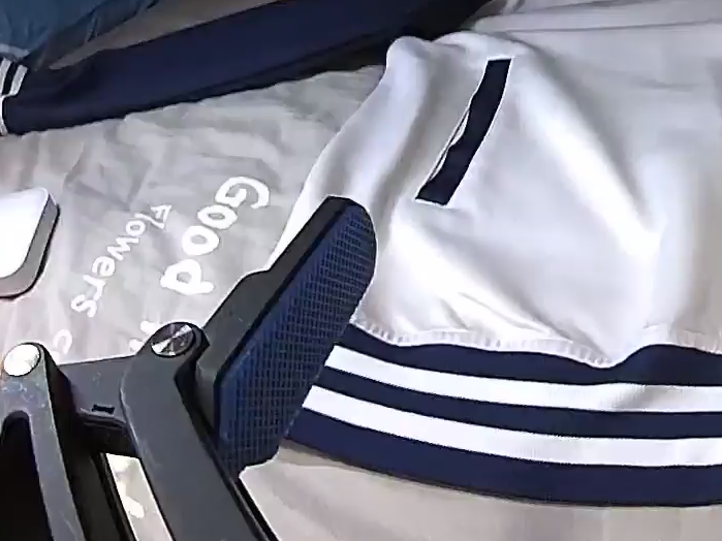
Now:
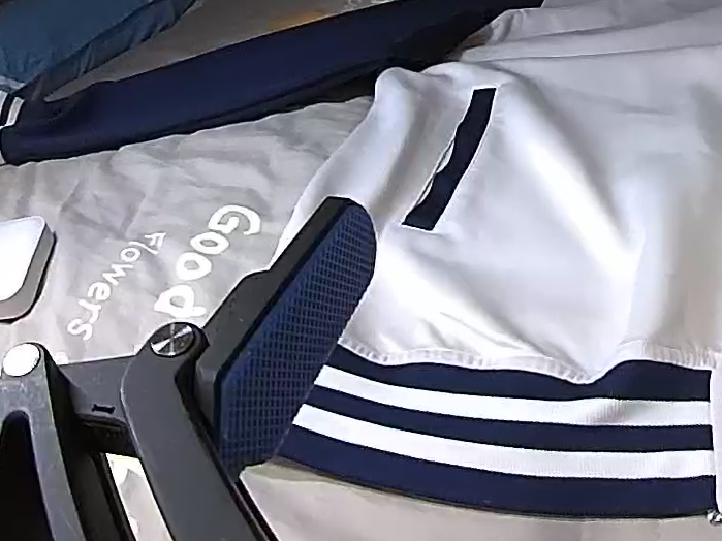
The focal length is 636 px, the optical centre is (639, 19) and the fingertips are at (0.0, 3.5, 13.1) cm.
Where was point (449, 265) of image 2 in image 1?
[466, 243]
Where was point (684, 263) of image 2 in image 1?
[706, 245]
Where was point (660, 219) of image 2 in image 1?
[682, 198]
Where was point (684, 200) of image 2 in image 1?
[706, 180]
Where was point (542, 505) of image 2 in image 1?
[563, 492]
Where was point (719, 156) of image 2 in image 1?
out of view
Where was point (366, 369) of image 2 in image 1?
[380, 350]
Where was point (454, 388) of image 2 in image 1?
[472, 371]
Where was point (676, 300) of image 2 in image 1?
[699, 283]
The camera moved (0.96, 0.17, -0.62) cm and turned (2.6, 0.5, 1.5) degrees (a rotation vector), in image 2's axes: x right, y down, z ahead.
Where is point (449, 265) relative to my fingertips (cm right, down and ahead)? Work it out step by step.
Same point in image 1: (466, 243)
Lens distortion: too large to triangulate
Estimated depth: about 27.2 cm
Right of the camera: about -8.9 cm
Down from the camera: about 11.5 cm
Offset = (right, down, depth) - fingertips = (-8.9, 11.5, 27.2) - (0.0, 3.5, 13.1) = (-8.9, 8.0, 14.1) cm
Between the fingers? no
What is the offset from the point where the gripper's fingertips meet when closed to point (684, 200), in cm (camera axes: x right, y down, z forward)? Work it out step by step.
Same point in image 1: (706, 180)
Lens distortion: small
Corrected for the turn = (706, 180) rotated by (-2.6, -0.5, -1.5) degrees = (706, 209)
Parallax in x = 706 - 684 = 22 px
Pixels from centre = 706 - 639 = 67 px
Depth = (focal length * move right - pixels from centre * move ahead) / parallax = (636 * 0.96 - 67 * (-0.62)) / 22 = (610.56 - (-41.54)) / 22 = 652.1 / 22 = 29.6 cm
Right of the camera: about 2.2 cm
Down from the camera: about 8.7 cm
Offset = (right, down, depth) - fingertips = (2.2, 8.7, 29.6) - (0.0, 3.5, 13.1) = (2.2, 5.2, 16.5) cm
Between the fingers? no
